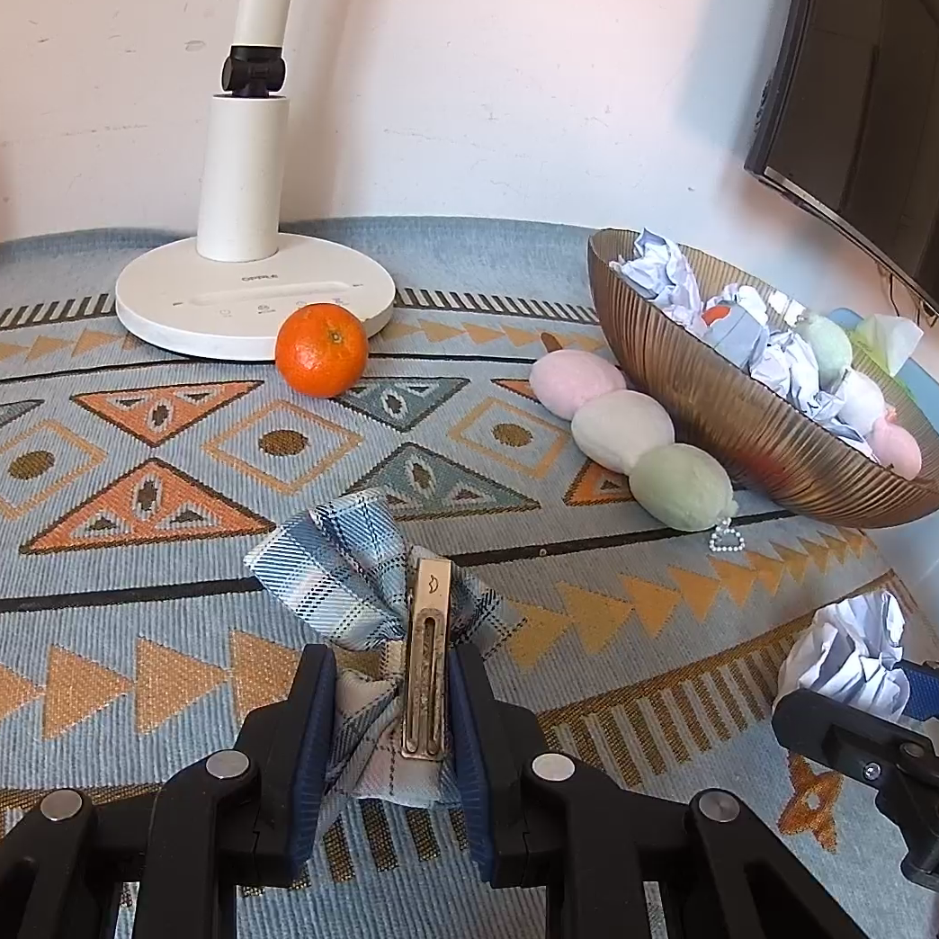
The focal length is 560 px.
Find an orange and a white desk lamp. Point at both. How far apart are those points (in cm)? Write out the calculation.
Orange: at (320, 354), depth ≈ 21.1 cm
White desk lamp: at (215, 293), depth ≈ 25.5 cm
Offset in the image plane ≈ 7.9 cm
Depth offset = 25.5 - 21.1 = 4.4 cm
Total distance = sqrt(offset in the image plane^2 + depth offset^2) = sqrt(7.9^2 + 4.4^2) = 9.0 cm
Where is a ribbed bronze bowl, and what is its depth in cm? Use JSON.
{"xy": [730, 415], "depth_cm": 19.0}
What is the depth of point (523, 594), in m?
0.177
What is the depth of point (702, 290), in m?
0.338
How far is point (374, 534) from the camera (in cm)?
13.7
